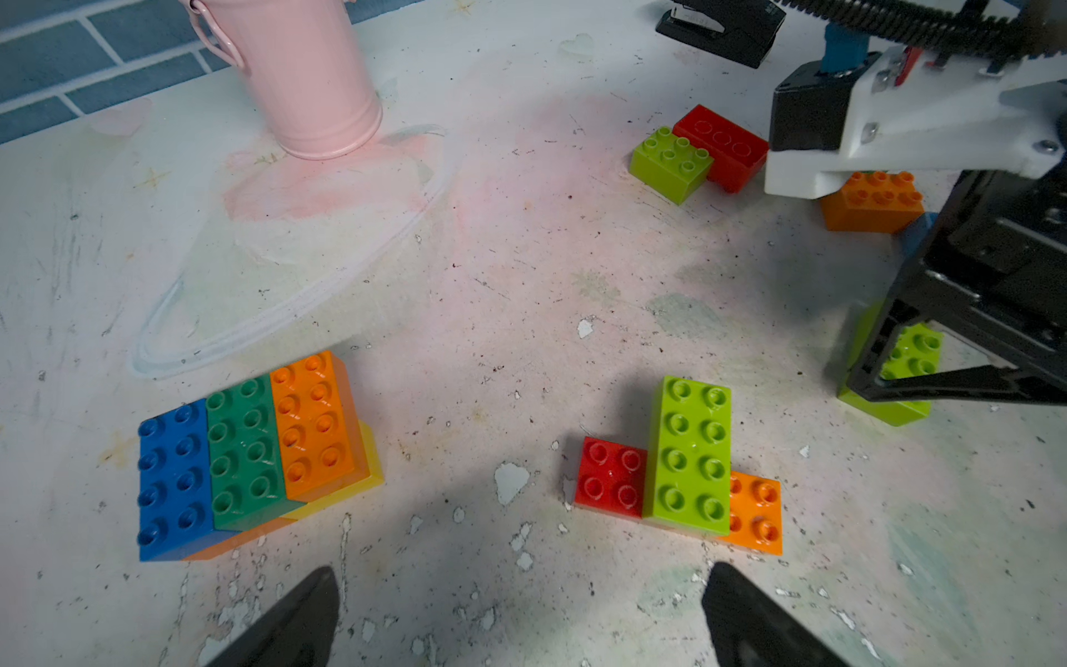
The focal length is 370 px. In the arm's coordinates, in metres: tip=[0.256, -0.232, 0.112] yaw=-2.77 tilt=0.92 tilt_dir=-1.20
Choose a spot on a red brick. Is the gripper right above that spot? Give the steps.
Red brick: at (721, 145)
Going straight down, the gripper lands at: (522, 558)
Offset right in the image ≈ 0.142 m
Offset up in the image ≈ 0.244 m
Image right, in the arm's axes = (cos(yaw), sin(yaw)) = (cos(-2.77), sin(-2.77)) = (-0.932, -0.363)
Image up, in the arm's axes = (-sin(yaw), cos(yaw)) = (0.363, -0.932)
Move = offset right * image right + offset up * image up = 0.142 * (-0.932, -0.363) + 0.244 * (0.363, -0.932) = (-0.044, -0.279) m
Goal = tip + move = (0.256, -0.232) + (-0.044, -0.279) = (0.212, -0.511) m
Length of the move = sqrt((-0.044)^2 + (-0.279)^2) = 0.282 m
Lined up (within 0.02 m)? 0.282 >= 0.02, so no
